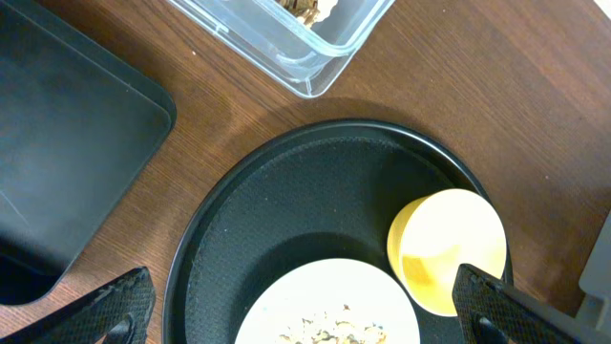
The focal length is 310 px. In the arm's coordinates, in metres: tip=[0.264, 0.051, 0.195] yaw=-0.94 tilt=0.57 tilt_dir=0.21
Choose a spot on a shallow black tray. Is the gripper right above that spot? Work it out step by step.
Shallow black tray: at (88, 115)
Spot straight below the gripper: (249, 220)
Error right in the picture ~ -0.137 m
Error up in the picture ~ 0.090 m
Picture right, in the arm's axes = (cos(yaw), sin(yaw)) = (cos(-0.94), sin(-0.94)) = (0.590, -0.808)
Picture up, in the arm's axes = (-sin(yaw), cos(yaw)) = (0.808, 0.590)
Move = error right * picture right + error up * picture up = -0.137 * (0.590, -0.808) + 0.090 * (0.808, 0.590) = (-0.008, 0.164) m
Target = tip + move = (0.264, 0.051) + (-0.008, 0.164) = (0.256, 0.215) m
Length of the move = sqrt((-0.008)**2 + 0.164**2) = 0.164 m
Lined up (within 0.02 m)? 0.164 >= 0.02, so no
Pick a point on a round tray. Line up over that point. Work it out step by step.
Round tray: at (304, 204)
Spot straight below the gripper: (249, 220)
Error right in the picture ~ 0.053 m
Error up in the picture ~ 0.015 m
Picture right, in the arm's axes = (cos(yaw), sin(yaw)) = (cos(-0.94), sin(-0.94)) = (0.590, -0.808)
Picture up, in the arm's axes = (-sin(yaw), cos(yaw)) = (0.808, 0.590)
Move = error right * picture right + error up * picture up = 0.053 * (0.590, -0.808) + 0.015 * (0.808, 0.590) = (0.043, -0.034) m
Target = tip + move = (0.264, 0.051) + (0.043, -0.034) = (0.307, 0.017) m
Length of the move = sqrt(0.043**2 + (-0.034)**2) = 0.055 m
Lined up before moving (within 0.02 m)? 0.055 >= 0.02, so no
